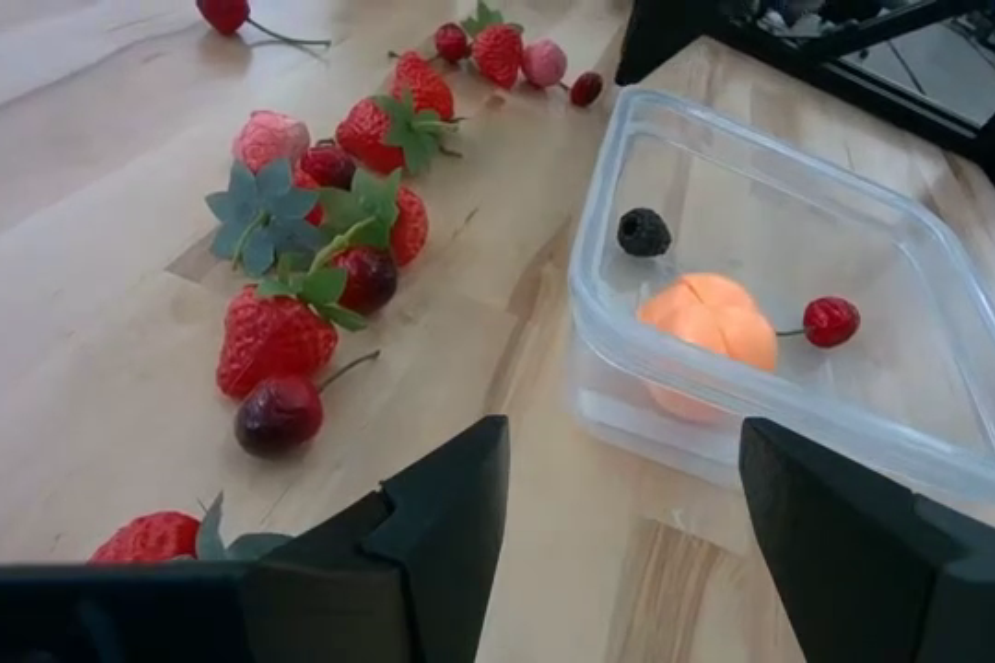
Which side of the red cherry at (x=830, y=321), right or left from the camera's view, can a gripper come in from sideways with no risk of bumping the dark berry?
right

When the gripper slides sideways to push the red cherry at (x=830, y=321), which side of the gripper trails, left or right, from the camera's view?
left

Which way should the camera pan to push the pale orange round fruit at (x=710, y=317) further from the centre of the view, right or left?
left

